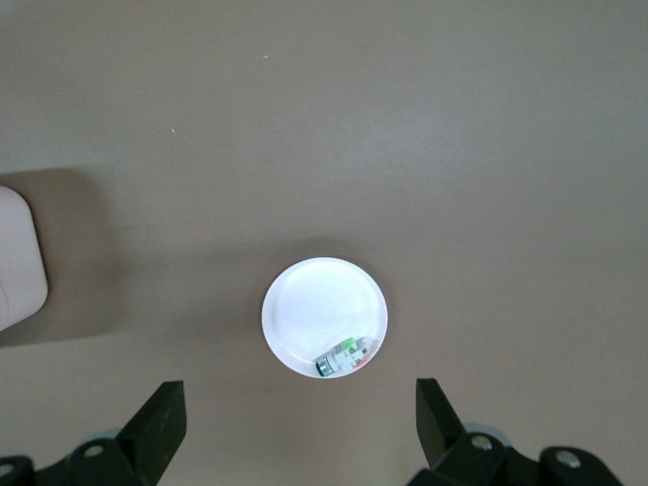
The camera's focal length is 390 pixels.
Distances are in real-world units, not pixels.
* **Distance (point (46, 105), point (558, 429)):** 91 centimeters.
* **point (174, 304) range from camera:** 59 centimeters.
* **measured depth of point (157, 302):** 59 centimeters.
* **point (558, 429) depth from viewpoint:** 61 centimeters.
